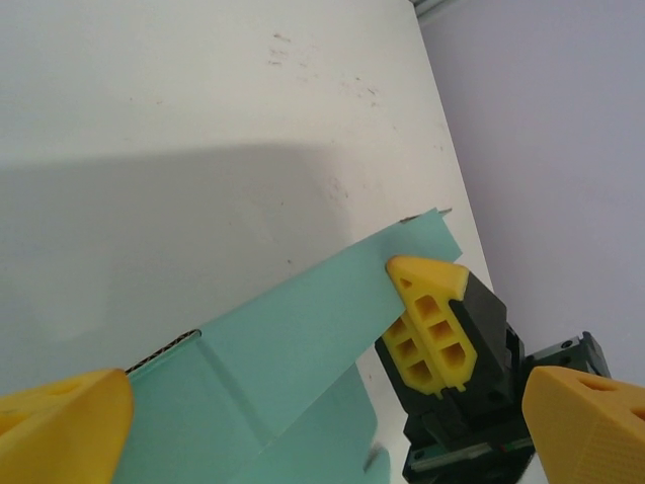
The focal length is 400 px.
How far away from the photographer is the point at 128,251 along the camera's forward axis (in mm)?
200

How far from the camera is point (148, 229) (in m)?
0.211

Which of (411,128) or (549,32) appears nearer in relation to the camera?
(411,128)

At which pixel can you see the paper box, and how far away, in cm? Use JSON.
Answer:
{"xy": [303, 323], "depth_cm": 13.6}

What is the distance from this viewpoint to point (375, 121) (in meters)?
0.444

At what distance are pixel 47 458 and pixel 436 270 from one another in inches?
5.58

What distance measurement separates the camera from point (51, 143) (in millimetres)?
183

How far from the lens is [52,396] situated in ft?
0.248

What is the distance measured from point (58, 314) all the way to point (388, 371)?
14.7 centimetres

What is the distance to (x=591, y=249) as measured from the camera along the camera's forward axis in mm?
596

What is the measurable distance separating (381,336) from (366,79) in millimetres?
353

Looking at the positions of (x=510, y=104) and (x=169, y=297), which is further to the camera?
(x=510, y=104)

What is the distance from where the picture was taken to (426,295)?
16.2 cm

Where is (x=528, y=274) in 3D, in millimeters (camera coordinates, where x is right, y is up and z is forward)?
(338, -54, 652)

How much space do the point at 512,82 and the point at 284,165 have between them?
1.606 feet

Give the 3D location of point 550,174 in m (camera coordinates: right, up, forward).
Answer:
(0.352, 0.104, 0.611)

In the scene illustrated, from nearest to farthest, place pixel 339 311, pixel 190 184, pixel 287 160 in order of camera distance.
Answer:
pixel 339 311
pixel 190 184
pixel 287 160

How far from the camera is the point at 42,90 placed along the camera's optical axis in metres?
0.184
